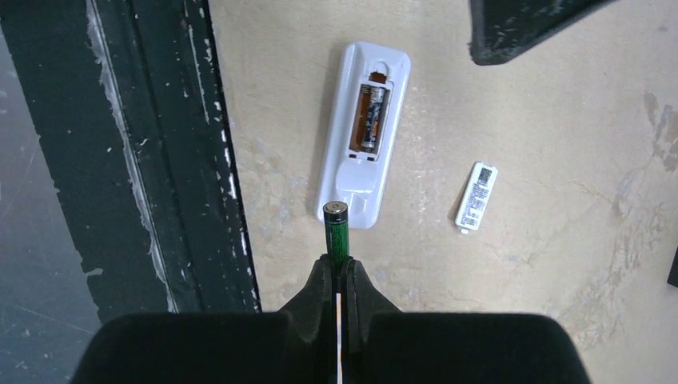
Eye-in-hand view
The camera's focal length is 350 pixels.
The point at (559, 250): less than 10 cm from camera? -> No
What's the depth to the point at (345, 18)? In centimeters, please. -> 23.9 cm
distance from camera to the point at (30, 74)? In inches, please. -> 8.0 in
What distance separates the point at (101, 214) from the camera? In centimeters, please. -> 23.2 cm
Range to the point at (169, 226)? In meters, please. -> 0.248 m
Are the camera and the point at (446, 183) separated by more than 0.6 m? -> No
